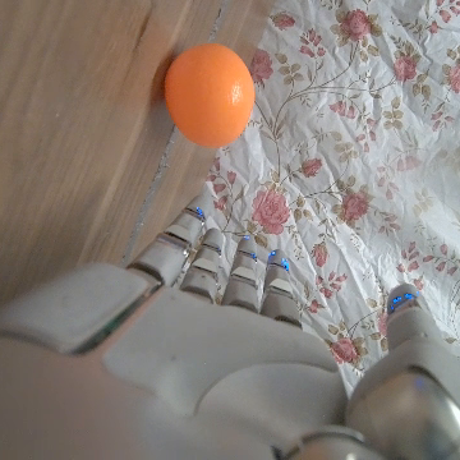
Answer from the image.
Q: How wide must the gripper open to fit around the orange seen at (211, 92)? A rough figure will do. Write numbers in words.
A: seven centimetres
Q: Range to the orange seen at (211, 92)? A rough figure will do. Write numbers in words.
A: twenty-two centimetres
